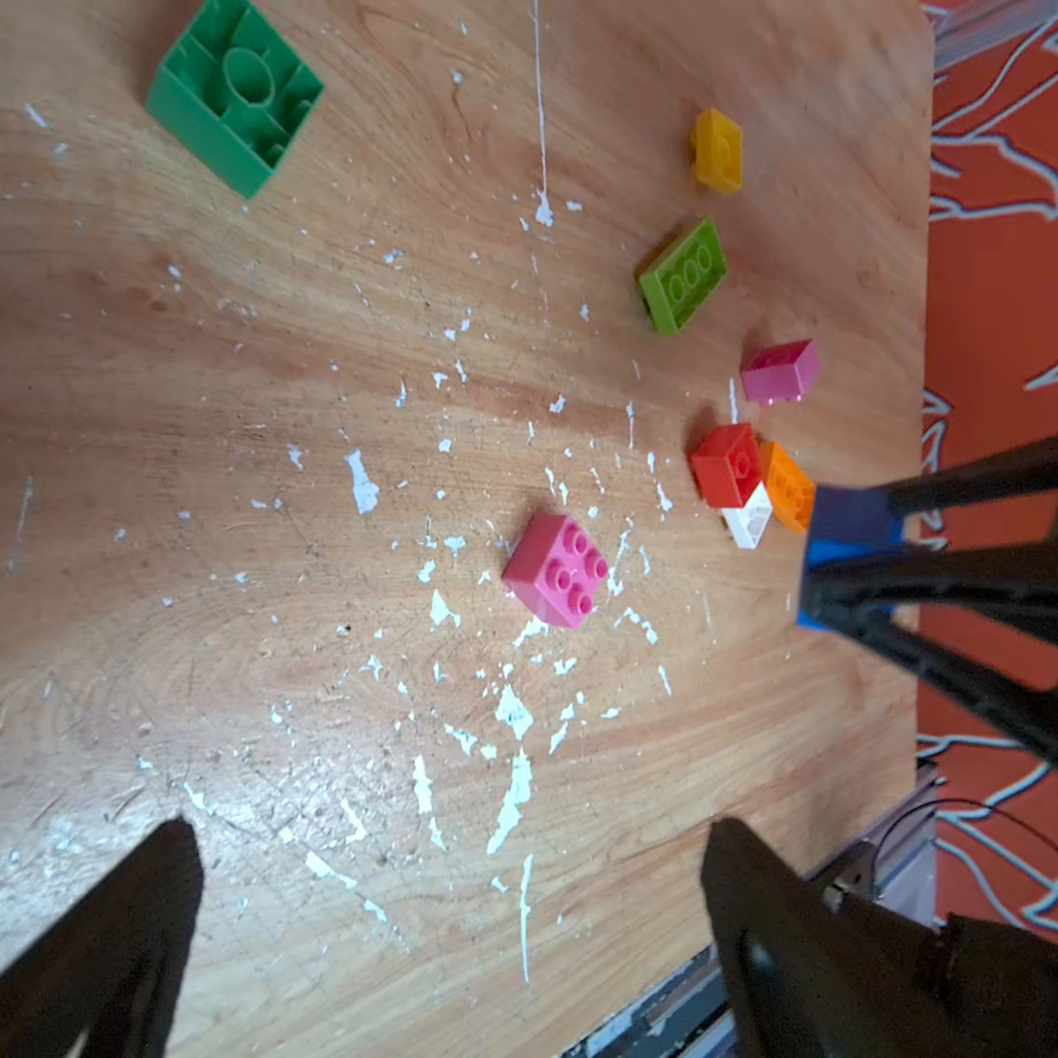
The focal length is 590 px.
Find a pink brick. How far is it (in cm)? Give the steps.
Position in the image: (554, 575)
Opposite edges: (516, 548), (597, 590)
Span in the image = sqrt((597 - 516)^2 + (590 - 548)^2) = 91 px
True span: about 3.7 cm
Depth = focal length * true span / span in the image = 590 * 3.7 / 91 = 24.0 cm
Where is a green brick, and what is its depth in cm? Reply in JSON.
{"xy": [236, 93], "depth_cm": 15.0}
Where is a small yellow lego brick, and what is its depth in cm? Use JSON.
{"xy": [718, 137], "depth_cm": 31.7}
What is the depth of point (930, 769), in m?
0.61
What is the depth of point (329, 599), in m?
0.19
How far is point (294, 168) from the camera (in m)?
0.18
